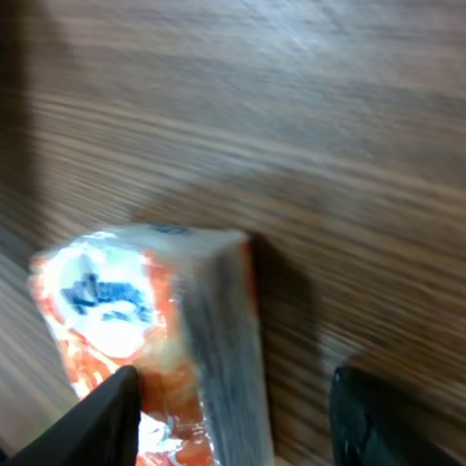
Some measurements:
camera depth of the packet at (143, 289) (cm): 8
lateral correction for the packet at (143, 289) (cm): left by 2
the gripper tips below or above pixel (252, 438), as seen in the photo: above
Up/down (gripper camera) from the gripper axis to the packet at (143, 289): up
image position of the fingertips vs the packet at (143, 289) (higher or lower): lower
